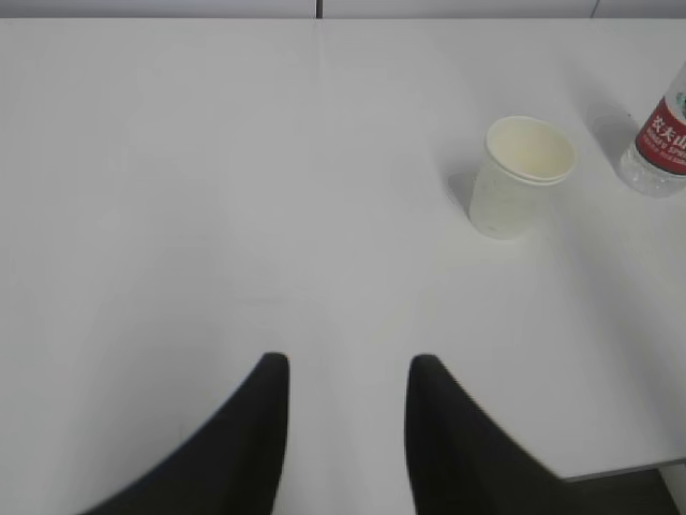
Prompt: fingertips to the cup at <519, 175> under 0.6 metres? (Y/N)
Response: Y

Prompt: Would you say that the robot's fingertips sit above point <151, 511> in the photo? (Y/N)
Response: Y

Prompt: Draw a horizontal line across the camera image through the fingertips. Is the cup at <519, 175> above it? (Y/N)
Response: Y

